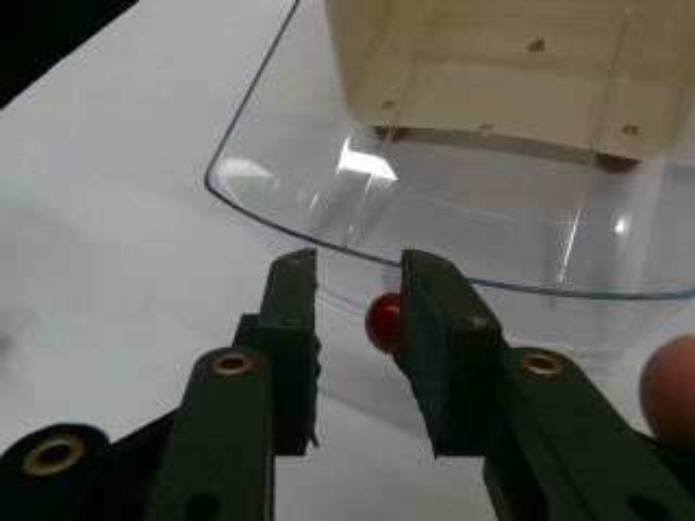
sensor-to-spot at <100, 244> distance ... 21.6 centimeters
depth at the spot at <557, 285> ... 16.7 centimeters
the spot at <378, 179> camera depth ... 21.0 centimeters
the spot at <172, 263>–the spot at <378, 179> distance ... 9.7 centimeters
